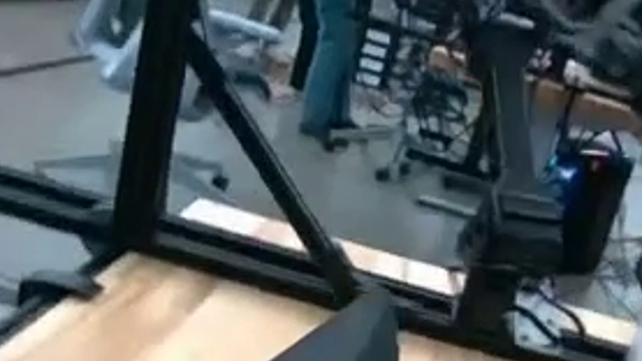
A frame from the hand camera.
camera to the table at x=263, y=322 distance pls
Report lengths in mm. About 724 millimeters.
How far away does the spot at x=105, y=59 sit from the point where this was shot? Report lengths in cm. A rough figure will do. About 268 centimeters.
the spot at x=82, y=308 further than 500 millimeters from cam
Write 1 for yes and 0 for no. 1
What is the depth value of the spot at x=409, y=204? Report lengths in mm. About 3257 millimeters.
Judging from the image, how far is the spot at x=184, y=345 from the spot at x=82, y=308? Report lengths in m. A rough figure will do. About 0.10 meters.
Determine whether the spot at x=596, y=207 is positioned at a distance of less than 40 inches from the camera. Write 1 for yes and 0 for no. 0
